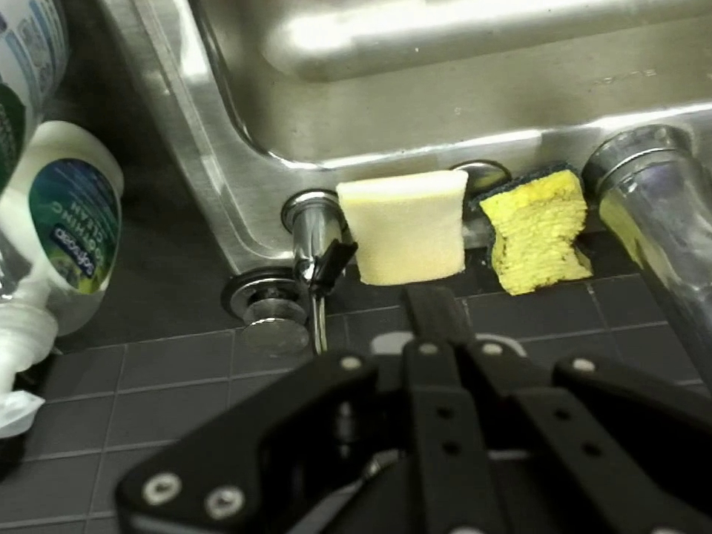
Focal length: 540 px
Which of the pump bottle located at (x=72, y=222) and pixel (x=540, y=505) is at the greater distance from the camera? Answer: The pump bottle located at (x=72, y=222).
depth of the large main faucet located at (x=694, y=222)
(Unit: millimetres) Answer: 295 mm.
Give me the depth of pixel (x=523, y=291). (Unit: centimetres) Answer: 40.8 cm.
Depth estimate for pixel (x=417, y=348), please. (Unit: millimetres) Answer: 127 mm.
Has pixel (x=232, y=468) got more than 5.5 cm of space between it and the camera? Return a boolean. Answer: True
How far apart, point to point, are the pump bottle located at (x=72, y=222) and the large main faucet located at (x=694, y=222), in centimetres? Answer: 32.1 cm.
